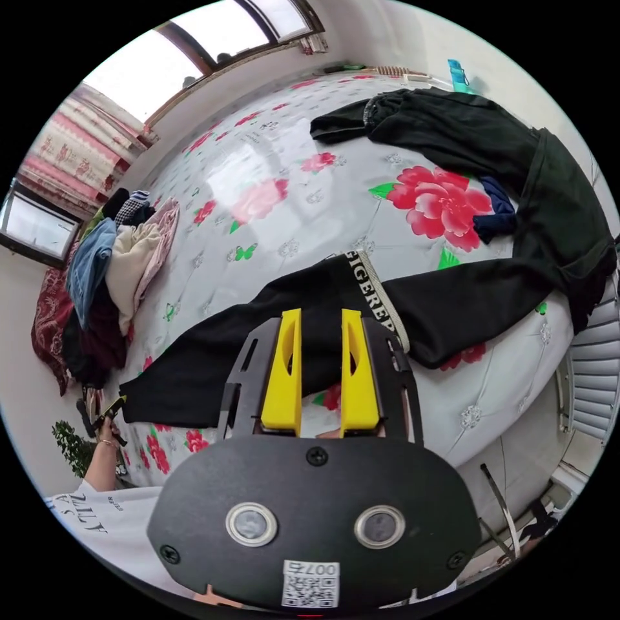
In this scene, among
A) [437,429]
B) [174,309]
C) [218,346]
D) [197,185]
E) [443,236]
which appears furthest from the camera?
[197,185]

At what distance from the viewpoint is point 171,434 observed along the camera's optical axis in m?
0.350

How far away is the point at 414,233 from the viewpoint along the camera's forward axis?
0.267 meters

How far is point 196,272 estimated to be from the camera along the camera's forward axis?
1.335 ft

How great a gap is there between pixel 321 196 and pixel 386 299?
0.878 feet

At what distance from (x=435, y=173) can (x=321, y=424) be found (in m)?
0.555

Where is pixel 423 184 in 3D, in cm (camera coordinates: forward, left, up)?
(27.6, -23.5, 27.6)

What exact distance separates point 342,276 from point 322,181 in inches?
10.73

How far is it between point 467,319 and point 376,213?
24.1cm

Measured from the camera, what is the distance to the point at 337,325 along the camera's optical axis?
0.252m

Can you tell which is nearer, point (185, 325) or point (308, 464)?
point (308, 464)

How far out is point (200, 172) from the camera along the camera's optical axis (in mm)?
575

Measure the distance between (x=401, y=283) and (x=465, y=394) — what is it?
197mm

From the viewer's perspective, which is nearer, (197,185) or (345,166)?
(345,166)

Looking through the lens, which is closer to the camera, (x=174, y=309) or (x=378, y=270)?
(x=378, y=270)

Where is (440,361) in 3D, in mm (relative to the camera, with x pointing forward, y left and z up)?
(200, -169, -60)

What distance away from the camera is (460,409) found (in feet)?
0.631

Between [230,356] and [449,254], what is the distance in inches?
16.92

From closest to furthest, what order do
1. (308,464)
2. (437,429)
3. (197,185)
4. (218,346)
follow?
(308,464) → (437,429) → (218,346) → (197,185)

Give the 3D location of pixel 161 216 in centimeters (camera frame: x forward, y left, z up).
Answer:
(49.3, 58.6, 38.6)

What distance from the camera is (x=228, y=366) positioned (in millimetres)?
315

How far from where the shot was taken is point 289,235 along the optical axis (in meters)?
0.339

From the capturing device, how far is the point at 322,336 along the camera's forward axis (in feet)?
0.829
